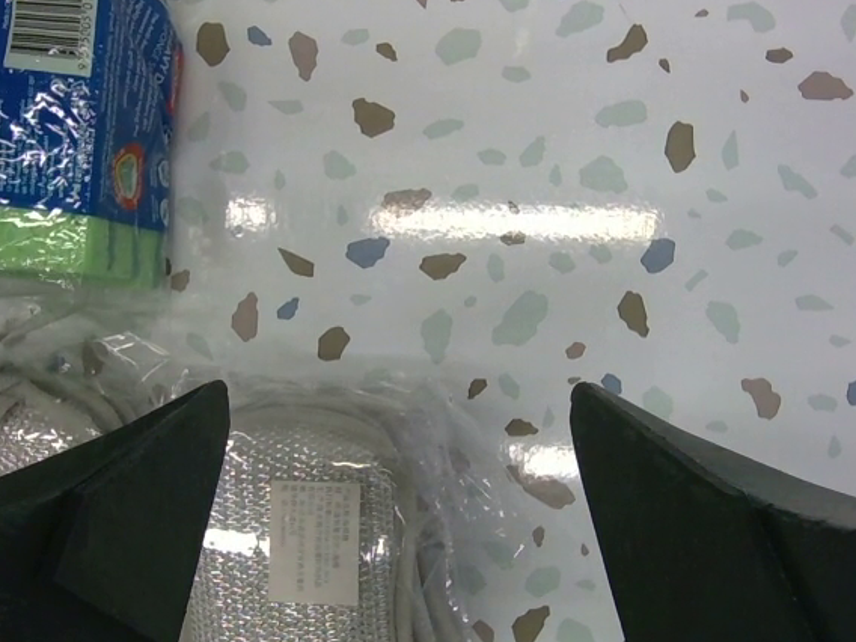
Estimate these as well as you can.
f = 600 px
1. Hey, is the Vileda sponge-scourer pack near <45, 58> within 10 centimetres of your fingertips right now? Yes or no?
no
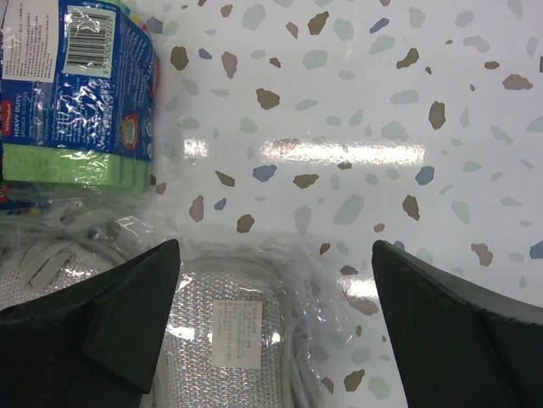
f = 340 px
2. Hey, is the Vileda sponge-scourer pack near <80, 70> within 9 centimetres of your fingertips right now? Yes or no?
no
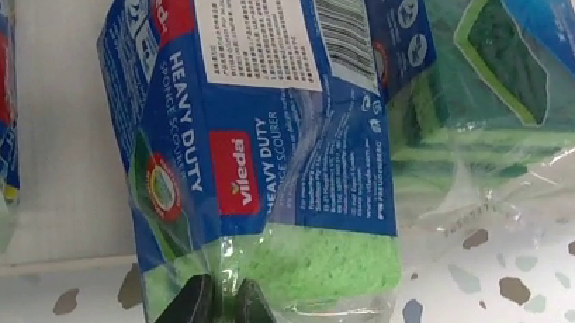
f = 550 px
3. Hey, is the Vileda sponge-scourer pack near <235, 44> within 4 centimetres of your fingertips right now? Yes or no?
no
